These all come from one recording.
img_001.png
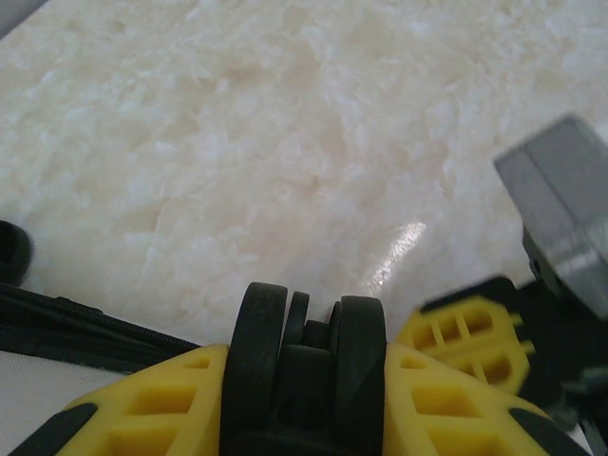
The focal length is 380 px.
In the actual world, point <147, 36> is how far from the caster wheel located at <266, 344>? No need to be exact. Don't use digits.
Thirty-nine centimetres.
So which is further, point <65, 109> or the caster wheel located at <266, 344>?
Point <65, 109>.
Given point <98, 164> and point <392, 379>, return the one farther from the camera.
Point <98, 164>.
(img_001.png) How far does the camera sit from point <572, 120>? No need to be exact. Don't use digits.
Ten centimetres.
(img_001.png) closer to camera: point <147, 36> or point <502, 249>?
Point <502, 249>.
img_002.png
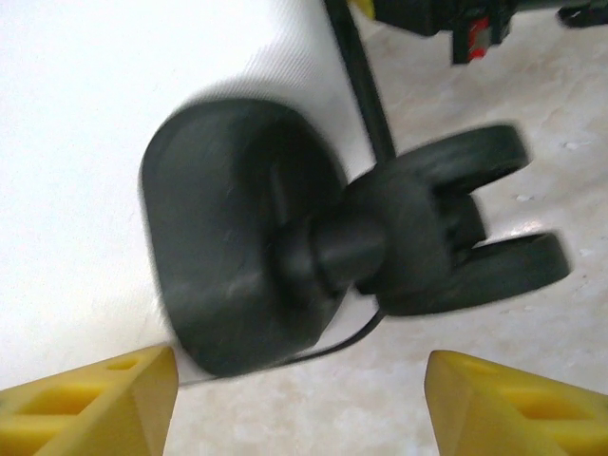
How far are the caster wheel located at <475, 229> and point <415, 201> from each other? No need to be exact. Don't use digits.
Two centimetres.
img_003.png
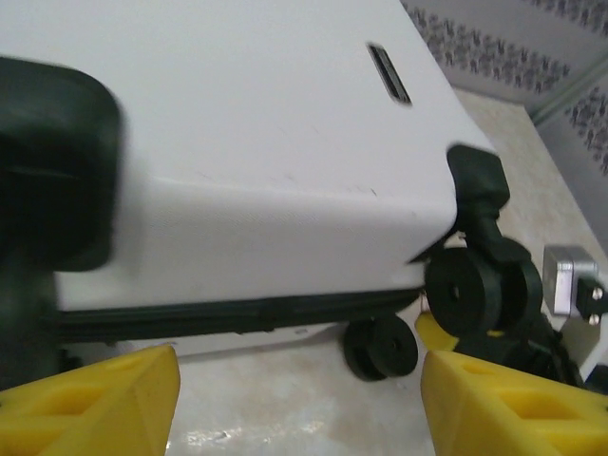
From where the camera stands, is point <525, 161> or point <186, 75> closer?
Point <186, 75>.
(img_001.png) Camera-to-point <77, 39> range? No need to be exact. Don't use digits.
Thirty-seven centimetres.
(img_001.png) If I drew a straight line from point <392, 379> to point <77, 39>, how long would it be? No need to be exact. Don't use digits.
Forty-four centimetres.
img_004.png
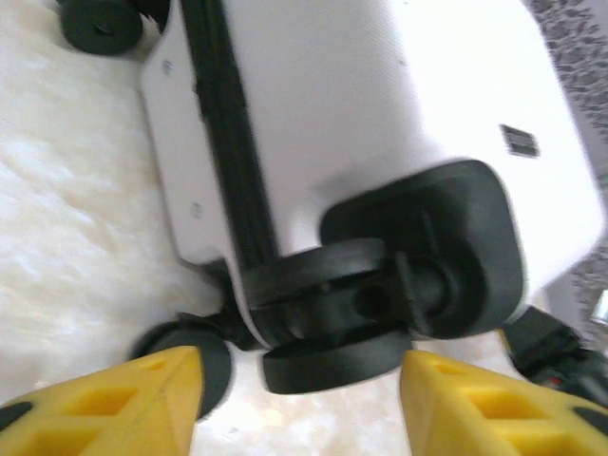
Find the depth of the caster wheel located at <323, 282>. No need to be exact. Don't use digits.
Thirteen centimetres.
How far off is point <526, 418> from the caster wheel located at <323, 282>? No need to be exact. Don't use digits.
Seven centimetres.
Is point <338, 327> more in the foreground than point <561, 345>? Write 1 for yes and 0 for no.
1
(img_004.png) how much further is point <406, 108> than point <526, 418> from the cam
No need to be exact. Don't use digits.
Eight centimetres.
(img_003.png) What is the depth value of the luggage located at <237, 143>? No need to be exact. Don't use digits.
Fifteen centimetres.
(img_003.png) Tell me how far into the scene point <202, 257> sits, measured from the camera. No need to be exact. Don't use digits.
Sixteen centimetres.
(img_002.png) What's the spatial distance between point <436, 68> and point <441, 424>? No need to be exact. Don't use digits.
Thirty centimetres.
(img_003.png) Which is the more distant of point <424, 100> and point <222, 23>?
Point <424, 100>.
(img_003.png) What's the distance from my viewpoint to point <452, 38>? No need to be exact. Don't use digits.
Sixty-two centimetres.
